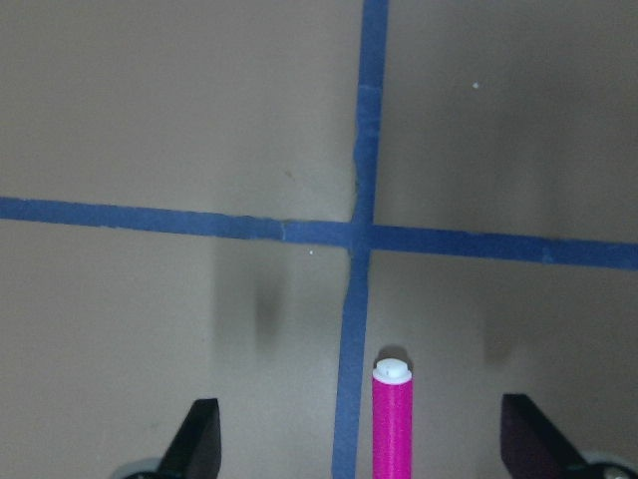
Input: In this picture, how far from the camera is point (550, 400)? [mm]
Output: Around 180 millimetres.
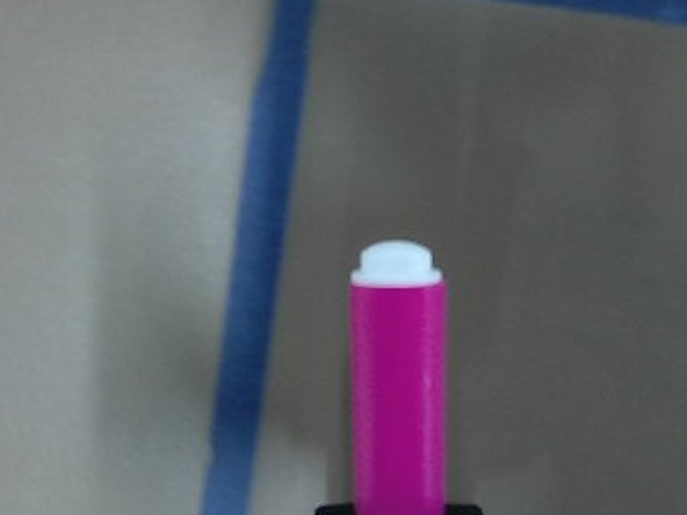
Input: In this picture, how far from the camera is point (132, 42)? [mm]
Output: Around 175 millimetres.
